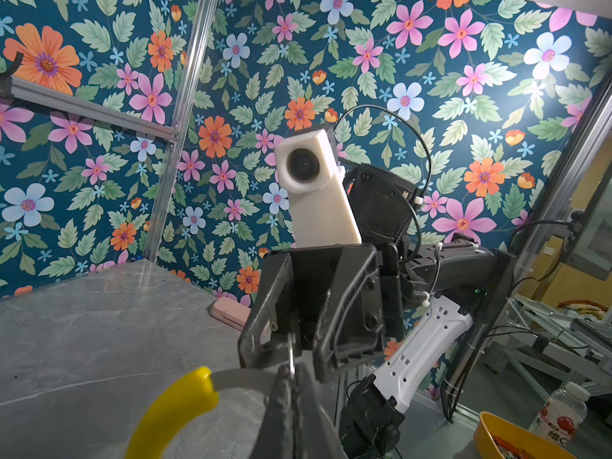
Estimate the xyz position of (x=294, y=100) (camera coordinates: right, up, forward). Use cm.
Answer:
(-3.5, 34.5, 73.5)

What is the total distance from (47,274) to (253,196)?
1.774 feet

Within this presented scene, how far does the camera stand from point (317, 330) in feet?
0.429

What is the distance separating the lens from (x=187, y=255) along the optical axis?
2.885ft

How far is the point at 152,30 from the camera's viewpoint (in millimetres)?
629

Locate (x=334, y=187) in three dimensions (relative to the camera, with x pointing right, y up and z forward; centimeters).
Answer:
(1.9, 2.7, 18.2)

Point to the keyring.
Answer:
(241, 379)

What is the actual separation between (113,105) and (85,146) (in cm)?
11.5

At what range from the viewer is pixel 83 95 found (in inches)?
21.17

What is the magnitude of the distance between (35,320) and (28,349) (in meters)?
0.078

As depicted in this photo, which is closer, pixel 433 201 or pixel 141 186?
pixel 433 201

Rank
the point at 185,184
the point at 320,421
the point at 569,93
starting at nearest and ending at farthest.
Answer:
1. the point at 320,421
2. the point at 569,93
3. the point at 185,184

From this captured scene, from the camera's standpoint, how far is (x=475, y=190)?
671 mm

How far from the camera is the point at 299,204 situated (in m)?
0.192

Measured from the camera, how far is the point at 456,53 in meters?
0.636

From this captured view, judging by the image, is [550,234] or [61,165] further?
[550,234]

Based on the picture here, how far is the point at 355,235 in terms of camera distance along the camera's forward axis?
197 mm

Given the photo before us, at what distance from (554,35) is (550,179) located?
29.3cm
